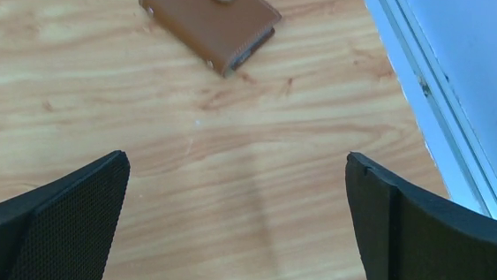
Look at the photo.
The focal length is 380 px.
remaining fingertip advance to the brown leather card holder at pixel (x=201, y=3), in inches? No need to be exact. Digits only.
8
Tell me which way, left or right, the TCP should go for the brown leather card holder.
left
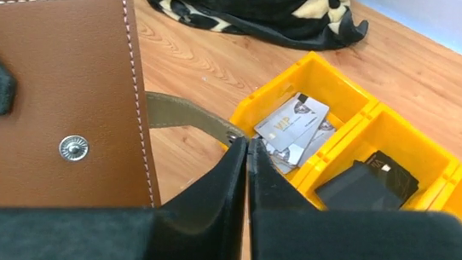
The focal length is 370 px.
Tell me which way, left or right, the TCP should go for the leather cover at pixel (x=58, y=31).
left
